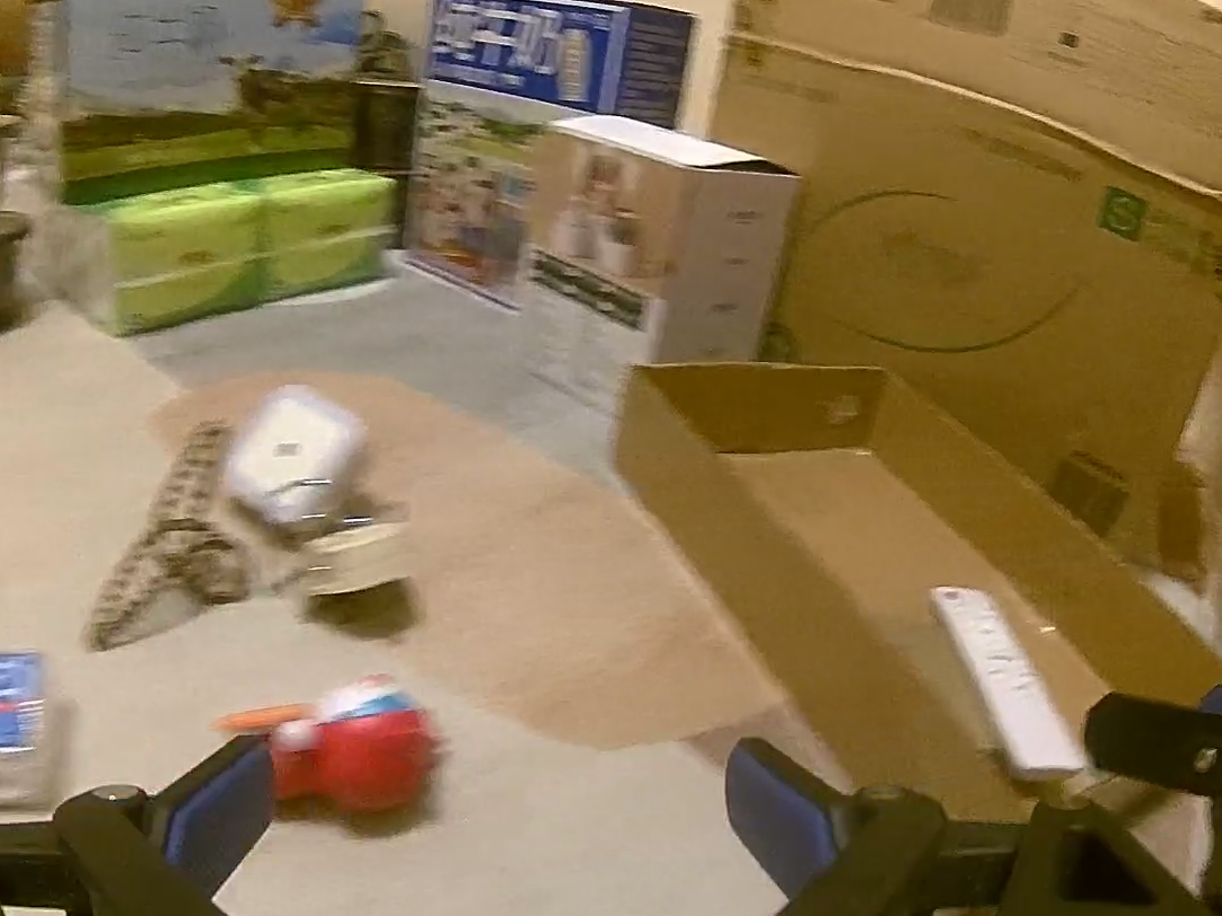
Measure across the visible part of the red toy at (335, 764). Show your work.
Physical size: about 3.8 cm
Edges: (318, 701), (348, 811)
Apparent size = sqrt((348 - 318)^2 + (811 - 701)^2) = 114 px
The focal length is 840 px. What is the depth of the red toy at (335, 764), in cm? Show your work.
Distance = focal length * physical size / apparent size = 840 * 3.8 / 114 = 28.0 cm
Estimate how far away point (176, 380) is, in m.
0.53
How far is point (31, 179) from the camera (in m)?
0.59
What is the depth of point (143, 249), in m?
0.55
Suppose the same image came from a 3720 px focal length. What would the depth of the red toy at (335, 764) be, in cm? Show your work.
Distance = focal length * physical size / apparent size = 3720 * 3.8 / 114 = 124.0 cm
